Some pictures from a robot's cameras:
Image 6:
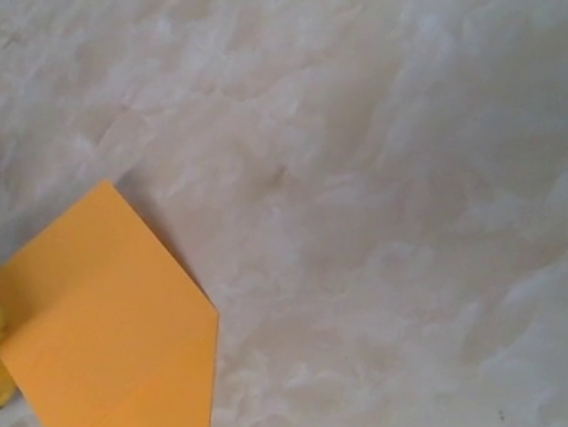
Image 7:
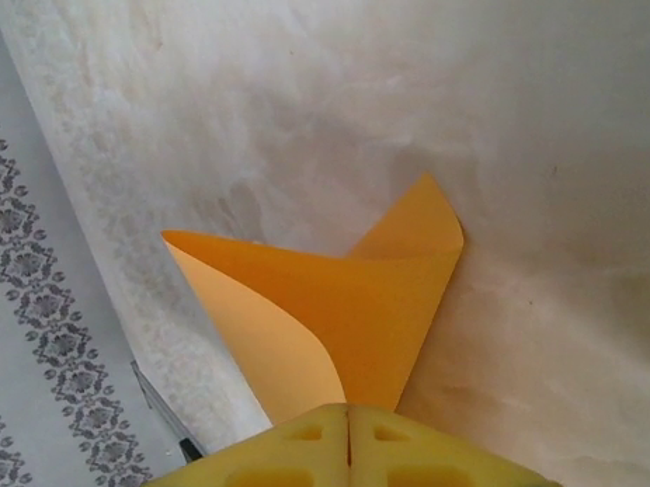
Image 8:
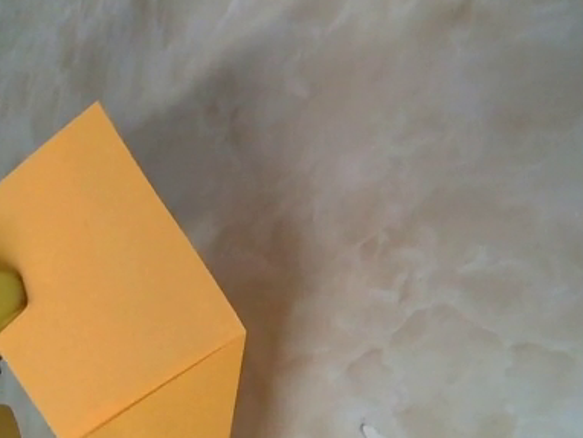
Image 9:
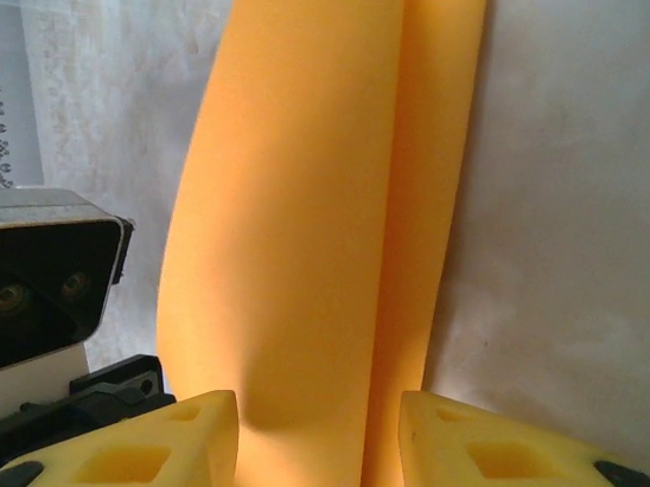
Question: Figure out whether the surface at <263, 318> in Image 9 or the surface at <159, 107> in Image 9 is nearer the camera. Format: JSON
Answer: {"value": "surface at <263, 318> in Image 9"}

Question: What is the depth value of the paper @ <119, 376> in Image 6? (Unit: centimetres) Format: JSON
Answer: {"value_cm": 27.0}

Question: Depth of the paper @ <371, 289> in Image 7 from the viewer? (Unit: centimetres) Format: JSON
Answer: {"value_cm": 11.2}

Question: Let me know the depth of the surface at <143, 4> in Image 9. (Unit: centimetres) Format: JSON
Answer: {"value_cm": 23.2}

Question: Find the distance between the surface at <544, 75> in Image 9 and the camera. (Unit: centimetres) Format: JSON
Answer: {"value_cm": 7.9}

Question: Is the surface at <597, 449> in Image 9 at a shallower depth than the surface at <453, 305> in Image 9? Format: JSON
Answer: {"value": true}

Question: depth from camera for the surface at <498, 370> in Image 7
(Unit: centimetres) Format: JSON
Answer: {"value_cm": 12.4}

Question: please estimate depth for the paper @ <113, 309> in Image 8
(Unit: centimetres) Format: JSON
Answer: {"value_cm": 22.7}

